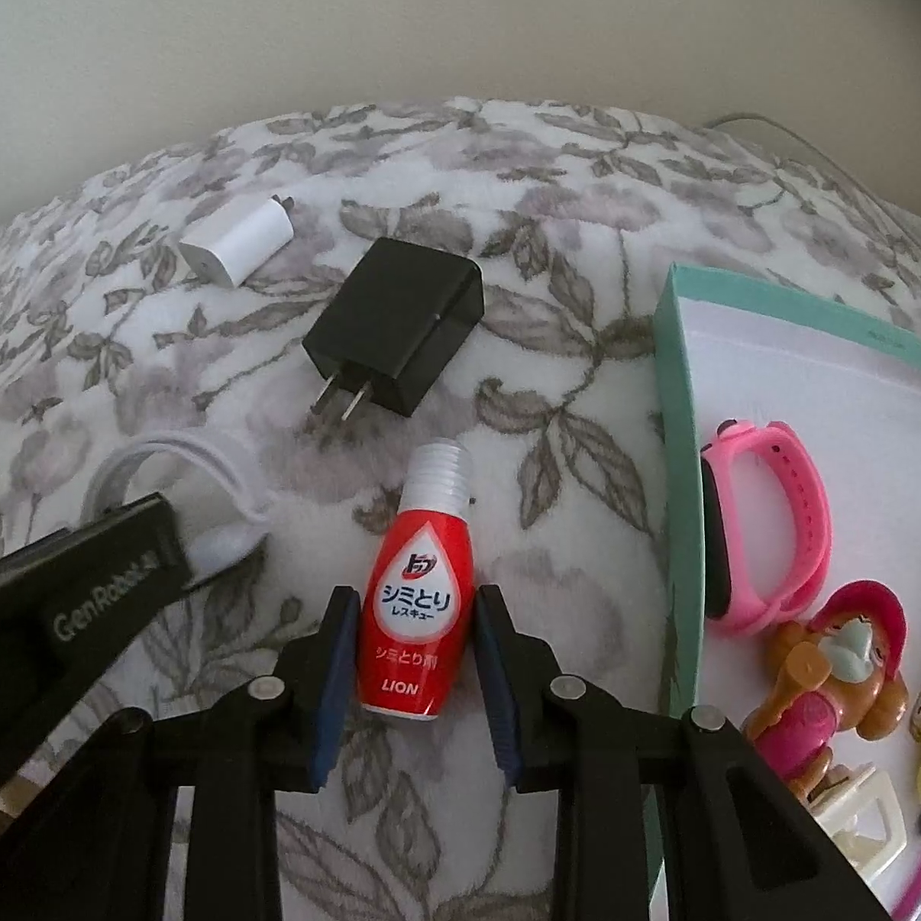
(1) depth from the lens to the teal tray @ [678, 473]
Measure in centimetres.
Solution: Around 11.6 centimetres.
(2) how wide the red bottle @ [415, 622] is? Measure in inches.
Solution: Best guess: 1.0 inches.
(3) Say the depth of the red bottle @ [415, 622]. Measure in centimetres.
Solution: It's roughly 10.4 centimetres from the lens.
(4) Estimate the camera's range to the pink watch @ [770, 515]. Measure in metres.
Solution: About 0.115 metres from the camera.
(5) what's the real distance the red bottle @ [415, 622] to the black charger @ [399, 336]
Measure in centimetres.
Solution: Best guess: 8.1 centimetres.
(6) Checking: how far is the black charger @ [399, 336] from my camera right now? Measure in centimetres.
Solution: It's 13.5 centimetres away.
